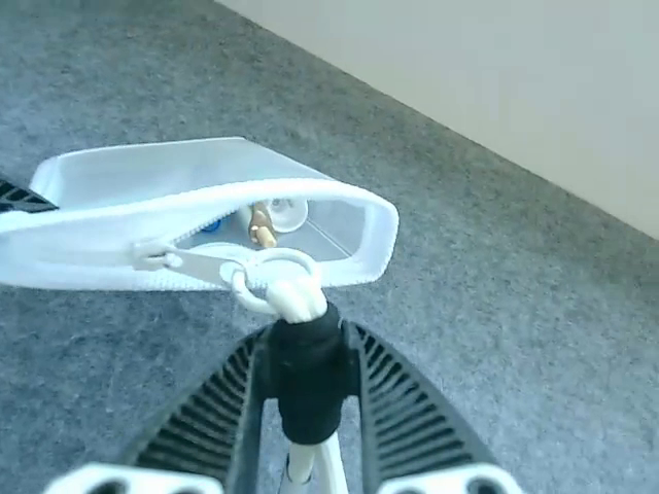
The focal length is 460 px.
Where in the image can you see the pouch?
(186, 180)

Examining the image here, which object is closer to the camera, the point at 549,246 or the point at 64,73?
the point at 64,73

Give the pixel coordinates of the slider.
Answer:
(151, 255)

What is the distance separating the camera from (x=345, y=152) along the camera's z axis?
1.286 feet

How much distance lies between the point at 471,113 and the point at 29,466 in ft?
1.435

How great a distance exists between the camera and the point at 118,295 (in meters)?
0.248

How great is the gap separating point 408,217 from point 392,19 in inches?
7.77

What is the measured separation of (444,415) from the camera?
8.9 cm

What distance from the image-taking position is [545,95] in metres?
0.430

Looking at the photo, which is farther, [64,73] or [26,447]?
[64,73]

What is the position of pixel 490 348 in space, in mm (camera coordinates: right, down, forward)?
(101, 69, 319)

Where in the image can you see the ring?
(271,277)

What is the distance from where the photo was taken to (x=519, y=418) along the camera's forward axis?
293 millimetres

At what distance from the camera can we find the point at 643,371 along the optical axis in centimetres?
36.0

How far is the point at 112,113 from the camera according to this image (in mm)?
321

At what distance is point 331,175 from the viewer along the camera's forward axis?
367mm

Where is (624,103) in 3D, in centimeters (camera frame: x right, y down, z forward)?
(24.8, -12.7, 41.0)

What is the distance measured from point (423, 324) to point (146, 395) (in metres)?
0.173

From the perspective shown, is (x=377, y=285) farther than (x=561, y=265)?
No

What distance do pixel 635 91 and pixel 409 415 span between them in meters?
0.427
